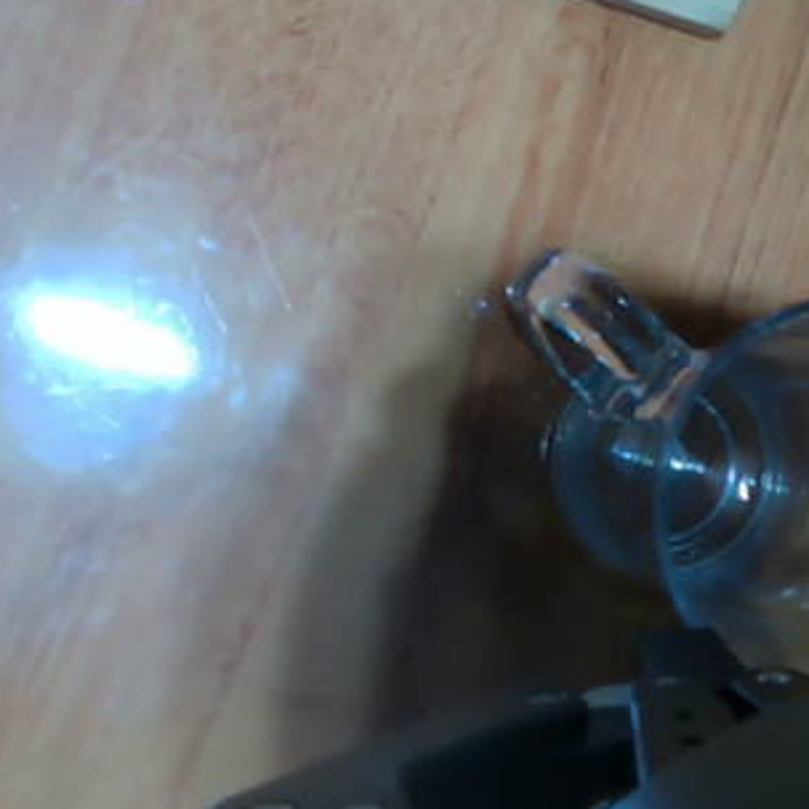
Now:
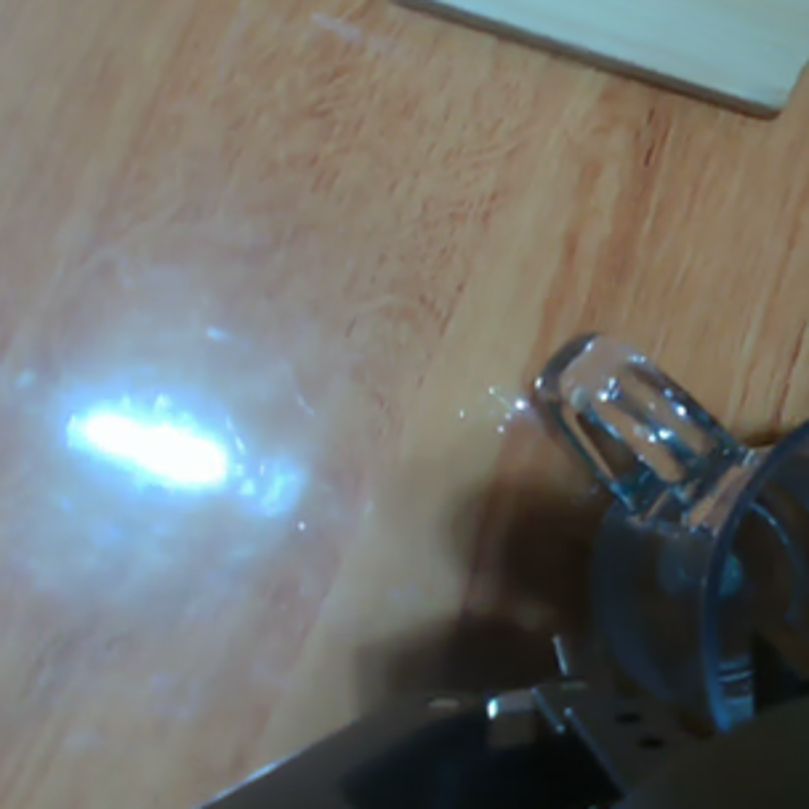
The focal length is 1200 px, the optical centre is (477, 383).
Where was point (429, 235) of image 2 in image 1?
[404, 150]
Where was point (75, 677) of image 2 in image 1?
[94, 556]
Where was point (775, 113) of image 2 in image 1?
[720, 33]
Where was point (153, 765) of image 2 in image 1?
[167, 631]
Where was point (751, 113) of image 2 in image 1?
[698, 32]
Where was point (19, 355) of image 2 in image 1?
[28, 265]
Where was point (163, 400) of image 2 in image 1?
[164, 306]
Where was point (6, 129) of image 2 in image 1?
[4, 50]
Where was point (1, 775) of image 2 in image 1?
[31, 643]
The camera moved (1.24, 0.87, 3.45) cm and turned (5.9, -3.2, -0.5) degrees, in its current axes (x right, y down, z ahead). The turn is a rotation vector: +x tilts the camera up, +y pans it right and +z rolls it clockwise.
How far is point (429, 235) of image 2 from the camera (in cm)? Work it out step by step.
Same point in image 1: (404, 150)
Lens distortion: small
With the camera's turn undone = (404, 150) rotated by (-5.9, 3.2, 0.5) degrees = (473, 276)
Parallax in x = 473 - 429 = 44 px
Pixels from centre = 473 - 477 = -4 px
Depth = (focal length * move right - pixels from centre * move ahead) / parallax = (1200 * 1.24 - (-4) * 3.45) / 44 = (1488 - (-13.8)) / 44 = 1501.8 / 44 = 34.1 cm
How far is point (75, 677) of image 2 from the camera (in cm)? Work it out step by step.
Same point in image 1: (94, 556)
Lens distortion: small
With the camera's turn undone = (94, 556) rotated by (-5.9, 3.2, 0.5) degrees = (158, 678)
Parallax in x = 158 - 75 = 83 px
Pixels from centre = 158 - 477 = -319 px
Depth = (focal length * move right - pixels from centre * move ahead) / parallax = (1200 * 1.24 - (-319) * 3.45) / 83 = (1488 - (-1100.55)) / 83 = 2588.55 / 83 = 31.2 cm
